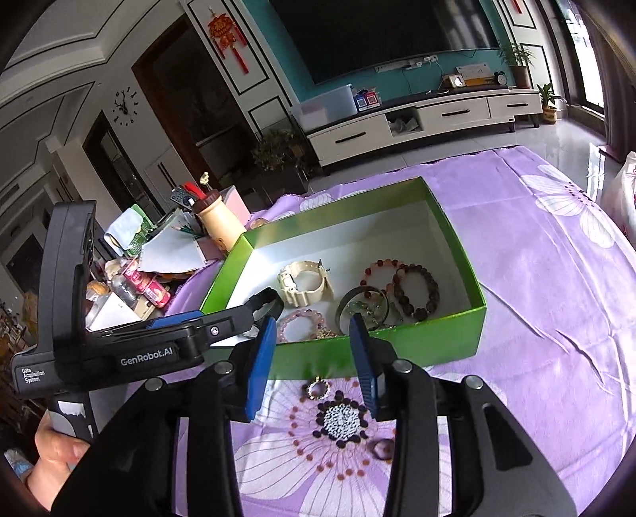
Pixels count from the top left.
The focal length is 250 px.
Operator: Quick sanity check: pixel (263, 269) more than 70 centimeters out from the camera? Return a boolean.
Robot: False
